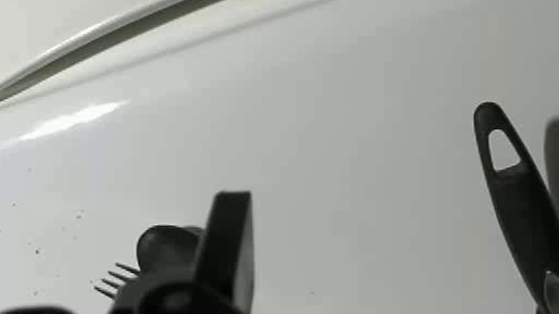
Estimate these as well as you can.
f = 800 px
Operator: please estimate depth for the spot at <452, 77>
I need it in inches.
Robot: 15.8 inches
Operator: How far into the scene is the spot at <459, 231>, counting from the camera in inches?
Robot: 16.3 inches
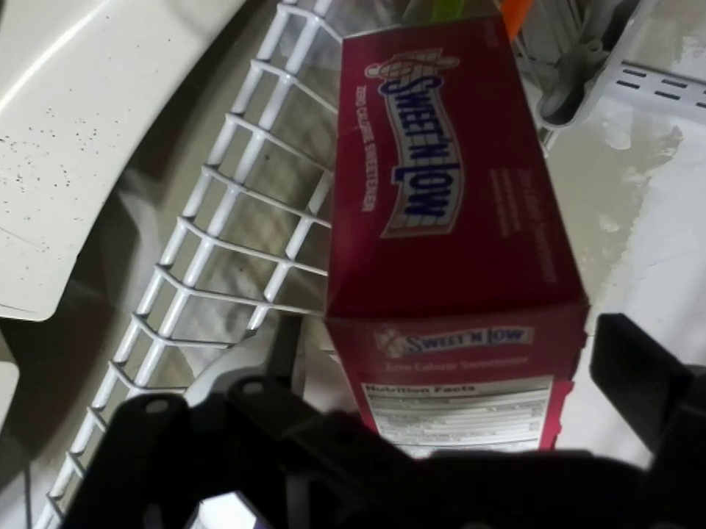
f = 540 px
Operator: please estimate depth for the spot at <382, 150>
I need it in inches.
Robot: 6.8 inches
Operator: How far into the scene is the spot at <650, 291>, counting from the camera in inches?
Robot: 16.9 inches
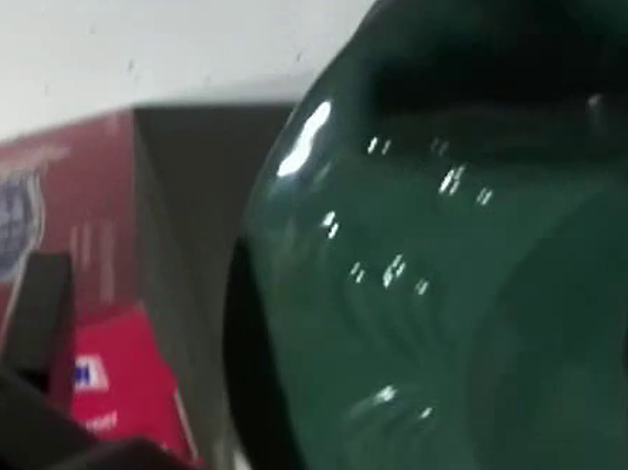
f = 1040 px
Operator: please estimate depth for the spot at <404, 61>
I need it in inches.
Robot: 8.6 inches
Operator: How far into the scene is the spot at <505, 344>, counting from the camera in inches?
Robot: 9.6 inches
